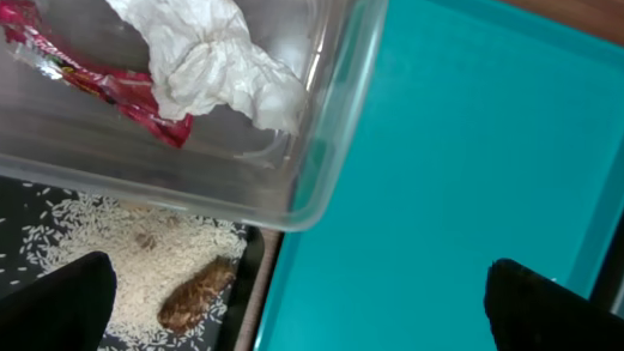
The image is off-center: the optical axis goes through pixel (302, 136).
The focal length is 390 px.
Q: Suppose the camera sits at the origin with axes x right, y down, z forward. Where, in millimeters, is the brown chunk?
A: (-83, 124, 304)
